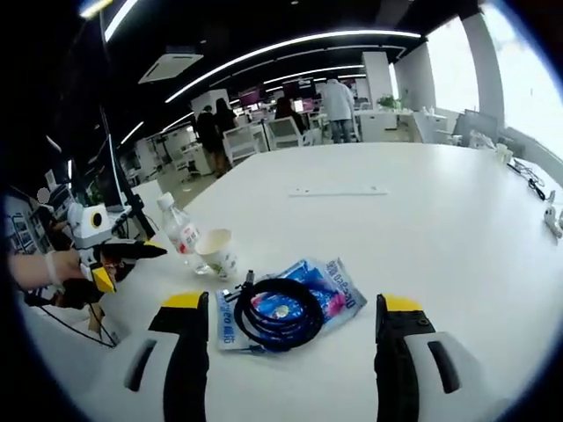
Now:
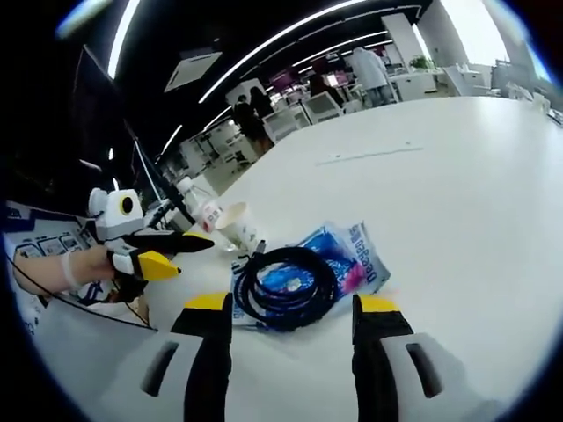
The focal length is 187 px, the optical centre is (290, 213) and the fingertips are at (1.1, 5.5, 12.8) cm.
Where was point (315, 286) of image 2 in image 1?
[303, 312]
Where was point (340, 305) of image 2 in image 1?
[326, 327]
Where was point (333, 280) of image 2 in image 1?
[318, 307]
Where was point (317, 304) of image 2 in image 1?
[306, 328]
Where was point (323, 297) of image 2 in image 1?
[311, 322]
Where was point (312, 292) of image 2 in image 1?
[302, 318]
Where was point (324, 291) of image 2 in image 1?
[310, 317]
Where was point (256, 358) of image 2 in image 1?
[252, 377]
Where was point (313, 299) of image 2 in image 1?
[303, 324]
